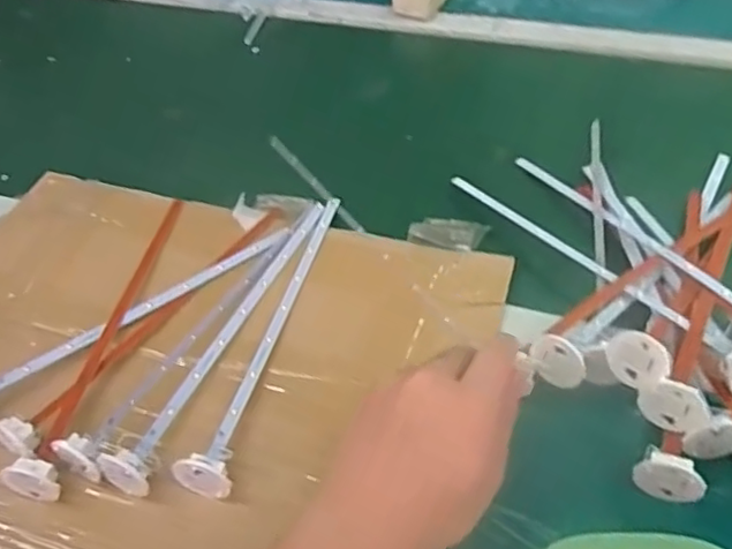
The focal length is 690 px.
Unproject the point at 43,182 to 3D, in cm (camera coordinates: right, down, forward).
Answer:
(-32.1, -9.1, 67.7)

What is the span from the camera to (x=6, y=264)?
597 mm

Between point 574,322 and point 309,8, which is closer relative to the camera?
point 574,322

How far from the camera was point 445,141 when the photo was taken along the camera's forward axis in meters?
0.72

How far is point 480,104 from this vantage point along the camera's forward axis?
0.75 metres

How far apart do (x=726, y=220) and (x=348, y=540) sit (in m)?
0.42

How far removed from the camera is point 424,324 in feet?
1.75

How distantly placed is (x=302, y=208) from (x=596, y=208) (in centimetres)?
25.8

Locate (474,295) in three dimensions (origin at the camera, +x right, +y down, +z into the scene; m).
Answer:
(0.085, 0.017, 0.553)

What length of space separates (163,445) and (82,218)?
26.0 cm

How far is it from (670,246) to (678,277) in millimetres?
32

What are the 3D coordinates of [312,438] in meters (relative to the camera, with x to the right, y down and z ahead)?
(-0.037, 0.114, 0.482)

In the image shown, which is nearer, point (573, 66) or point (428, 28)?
point (573, 66)

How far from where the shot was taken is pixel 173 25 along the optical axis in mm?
867

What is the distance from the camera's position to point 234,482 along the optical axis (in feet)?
1.50

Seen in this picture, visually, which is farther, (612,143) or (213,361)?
(612,143)

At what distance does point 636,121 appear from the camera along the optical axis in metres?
0.72

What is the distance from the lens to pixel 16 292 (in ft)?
1.90

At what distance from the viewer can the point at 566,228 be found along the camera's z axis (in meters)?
0.59

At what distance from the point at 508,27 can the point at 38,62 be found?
591 millimetres

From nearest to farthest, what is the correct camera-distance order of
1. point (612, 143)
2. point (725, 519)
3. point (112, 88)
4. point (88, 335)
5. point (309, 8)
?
point (725, 519), point (88, 335), point (612, 143), point (112, 88), point (309, 8)

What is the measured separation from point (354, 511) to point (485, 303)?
0.24 m

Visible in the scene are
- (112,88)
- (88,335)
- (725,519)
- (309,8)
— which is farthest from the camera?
(309,8)
